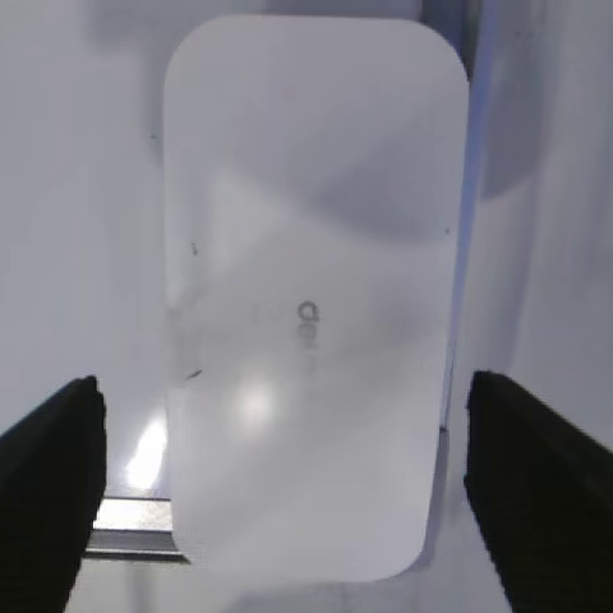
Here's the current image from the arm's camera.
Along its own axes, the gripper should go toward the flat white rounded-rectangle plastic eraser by 0.7 centimeters right and 1.7 centimeters up.
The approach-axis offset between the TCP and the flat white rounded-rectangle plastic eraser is 1.8 centimeters.
